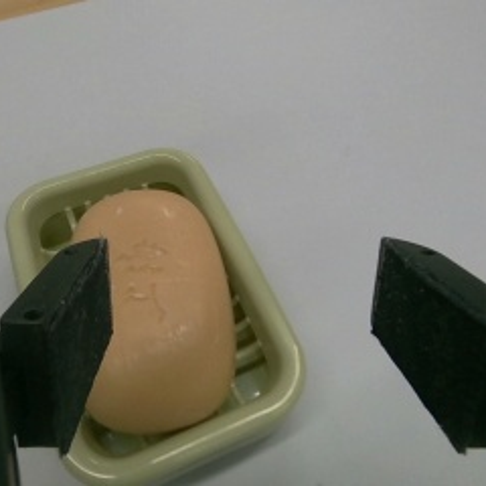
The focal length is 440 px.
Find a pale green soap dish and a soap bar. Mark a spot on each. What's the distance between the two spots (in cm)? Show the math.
Pale green soap dish: at (112, 458), depth ≈ 13.1 cm
Soap bar: at (163, 385), depth ≈ 13.7 cm
Difference in the image plane ≈ 2.5 cm
Depth difference = 13.7 − 13.1 = 0.6 cm
Distance = √(difference in the image plane² + depth difference²) = √(2.5² + 0.6²) = 2.6 cm
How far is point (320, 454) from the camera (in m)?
0.159
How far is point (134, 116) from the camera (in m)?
0.248
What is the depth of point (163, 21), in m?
0.295
